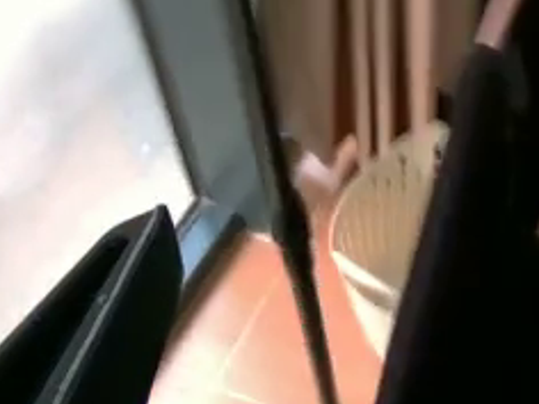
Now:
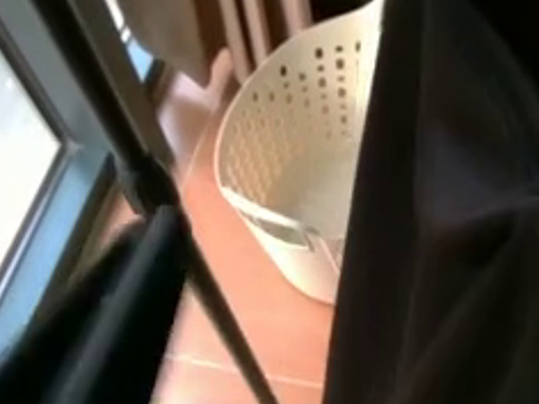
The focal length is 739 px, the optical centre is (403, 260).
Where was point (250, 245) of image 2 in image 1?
[348, 309]
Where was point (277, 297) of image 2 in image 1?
[363, 366]
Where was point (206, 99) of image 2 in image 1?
[328, 178]
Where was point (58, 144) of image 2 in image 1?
[193, 198]
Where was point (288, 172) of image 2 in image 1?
[392, 250]
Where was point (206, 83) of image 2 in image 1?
[330, 164]
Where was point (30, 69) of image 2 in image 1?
[186, 128]
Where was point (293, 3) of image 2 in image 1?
[420, 104]
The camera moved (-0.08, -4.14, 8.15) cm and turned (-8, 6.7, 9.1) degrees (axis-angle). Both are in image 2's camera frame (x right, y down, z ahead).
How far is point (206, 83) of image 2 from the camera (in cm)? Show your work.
Match in image 1: (330, 164)
Lens distortion: small
Corrected for the turn = (330, 164) rotated by (8, -6.7, -9.1) degrees = (215, 74)
Parallax in x = 215 - 206 = 9 px, too small to triangulate
Depth by eye ≈ 152.7 cm
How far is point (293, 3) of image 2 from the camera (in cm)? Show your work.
Match in image 1: (420, 104)
Lens distortion: small
Corrected for the turn = (420, 104) rotated by (8, -6.7, -9.1) degrees = (298, -3)
Parallax in y = -3 - 3 = -6 px, too small to triangulate
Depth by eye ≈ 139.7 cm
